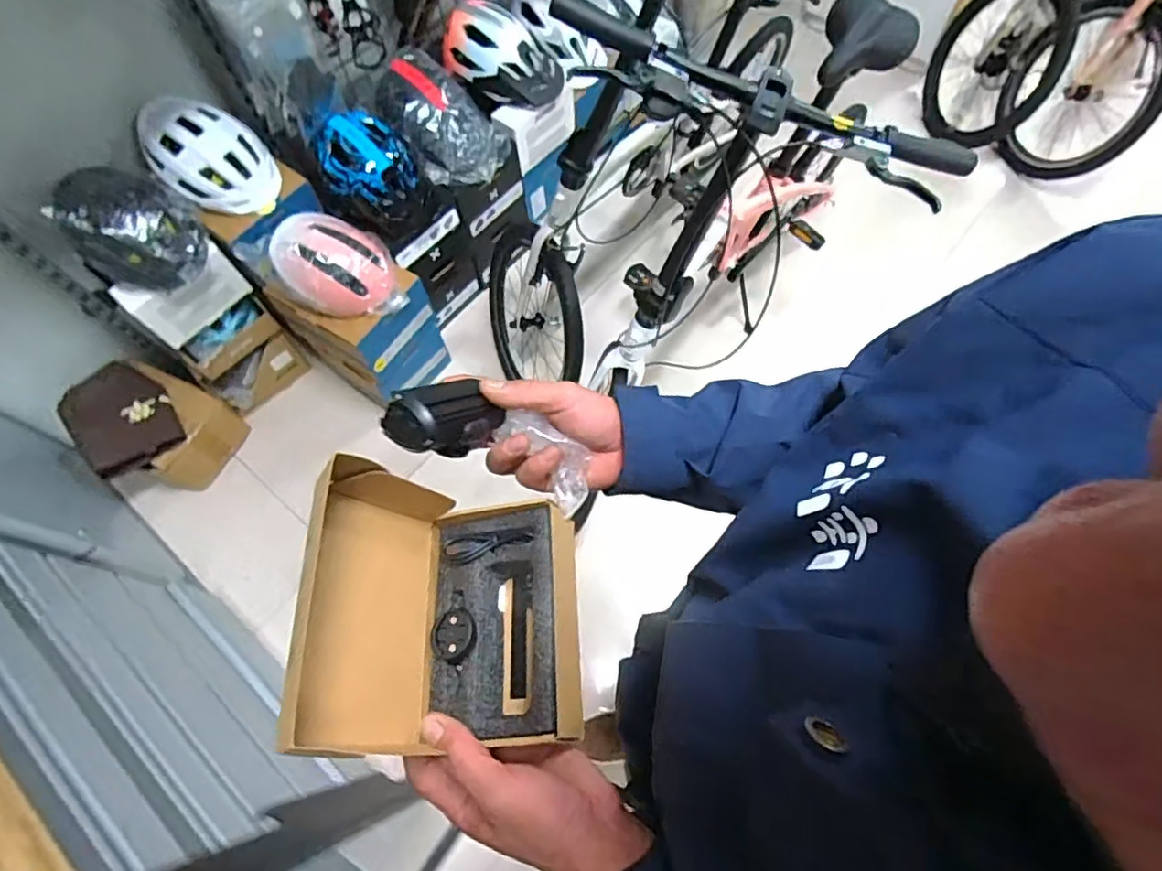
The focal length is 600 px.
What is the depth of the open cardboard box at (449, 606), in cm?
41.4
